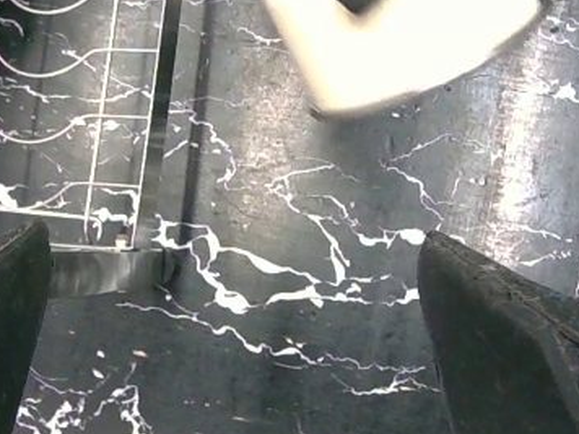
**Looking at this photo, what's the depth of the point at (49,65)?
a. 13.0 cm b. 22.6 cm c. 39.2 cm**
c.

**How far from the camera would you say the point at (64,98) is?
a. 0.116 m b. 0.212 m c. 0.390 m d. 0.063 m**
c.

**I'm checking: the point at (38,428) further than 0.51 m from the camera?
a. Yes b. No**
b.

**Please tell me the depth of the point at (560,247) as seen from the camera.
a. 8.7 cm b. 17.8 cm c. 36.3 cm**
c.

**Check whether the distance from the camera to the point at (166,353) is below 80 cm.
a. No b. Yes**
b.

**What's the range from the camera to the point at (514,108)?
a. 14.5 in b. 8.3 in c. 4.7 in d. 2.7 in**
a.

